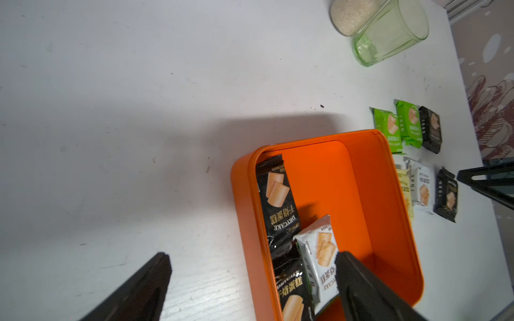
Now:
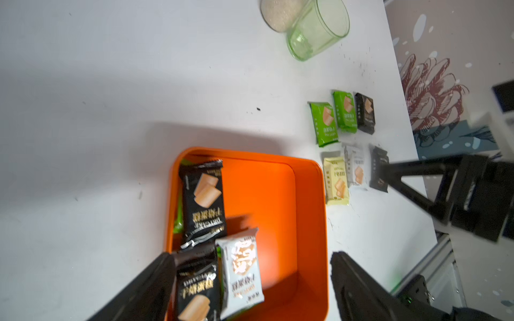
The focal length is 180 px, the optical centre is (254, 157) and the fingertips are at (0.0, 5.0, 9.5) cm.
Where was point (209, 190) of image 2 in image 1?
[278, 189]
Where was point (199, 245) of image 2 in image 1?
[279, 245]
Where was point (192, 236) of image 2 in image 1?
[273, 239]
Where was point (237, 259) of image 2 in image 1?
[320, 251]
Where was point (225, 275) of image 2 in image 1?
[311, 270]
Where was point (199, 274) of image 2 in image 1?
[288, 275]
